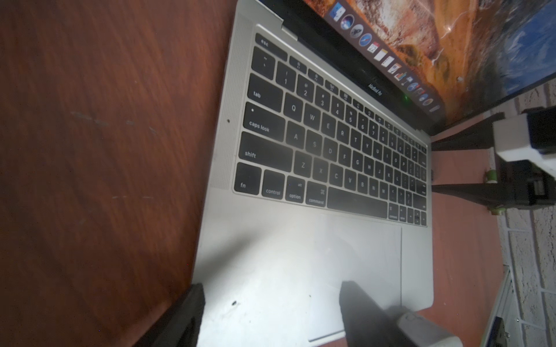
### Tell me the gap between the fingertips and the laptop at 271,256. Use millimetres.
Distance is 32 millimetres.

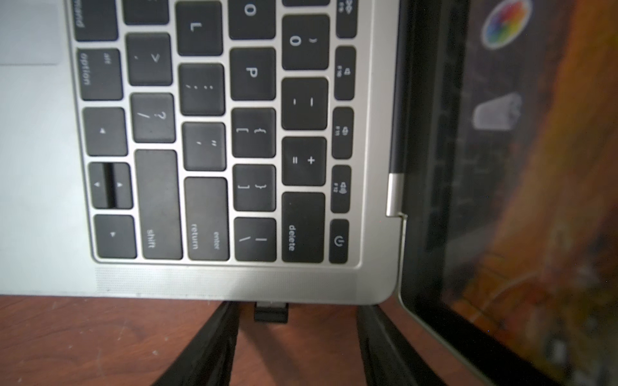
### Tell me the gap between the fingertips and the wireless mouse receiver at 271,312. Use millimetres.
Distance is 14 millimetres.

